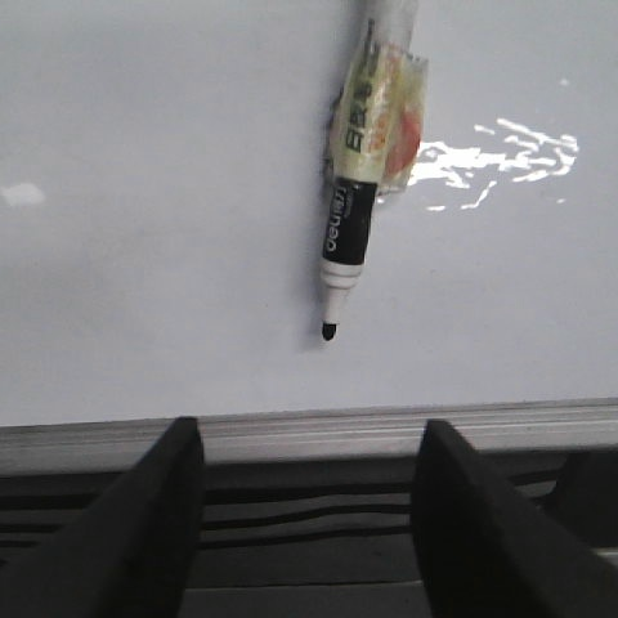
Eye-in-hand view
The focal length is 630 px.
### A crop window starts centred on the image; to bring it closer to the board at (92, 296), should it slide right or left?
left

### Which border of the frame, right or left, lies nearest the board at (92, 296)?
left

